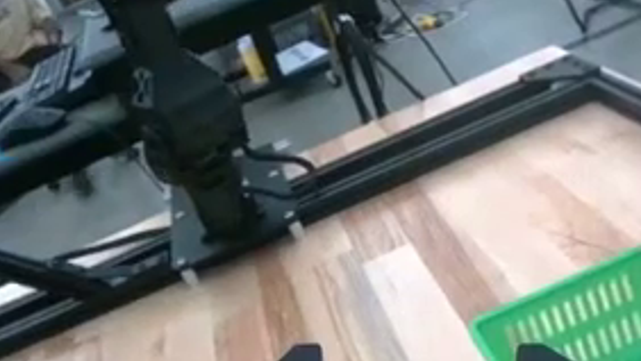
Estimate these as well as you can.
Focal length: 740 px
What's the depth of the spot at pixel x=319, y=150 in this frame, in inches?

It's about 32.3 inches away.

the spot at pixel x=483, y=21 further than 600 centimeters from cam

No

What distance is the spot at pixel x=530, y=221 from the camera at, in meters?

Roughly 0.560 meters.

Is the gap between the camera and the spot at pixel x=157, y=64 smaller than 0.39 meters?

No

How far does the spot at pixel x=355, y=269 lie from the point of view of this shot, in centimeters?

59.4 centimeters from the camera.

